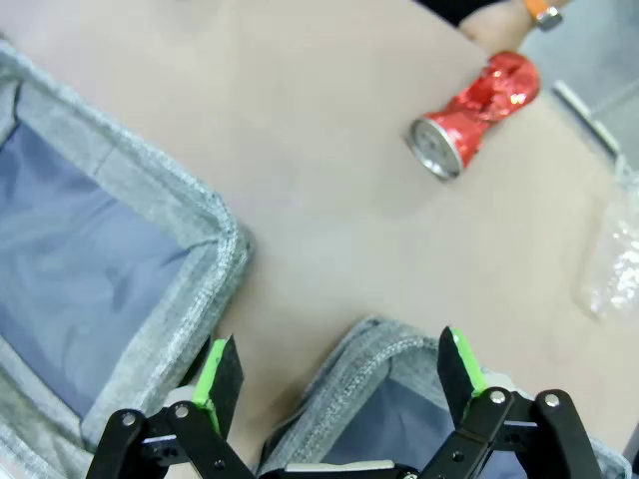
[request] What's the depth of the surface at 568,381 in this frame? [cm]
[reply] 26.6 centimeters, roughly.
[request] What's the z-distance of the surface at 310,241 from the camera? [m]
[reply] Somewhere near 0.255 meters.
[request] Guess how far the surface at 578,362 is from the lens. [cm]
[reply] 26.9 centimeters.
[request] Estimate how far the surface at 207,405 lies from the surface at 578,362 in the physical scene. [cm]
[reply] Roughly 33.2 centimeters in a straight line.
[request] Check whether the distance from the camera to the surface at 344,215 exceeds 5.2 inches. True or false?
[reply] true
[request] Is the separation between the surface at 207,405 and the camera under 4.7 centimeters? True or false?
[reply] false
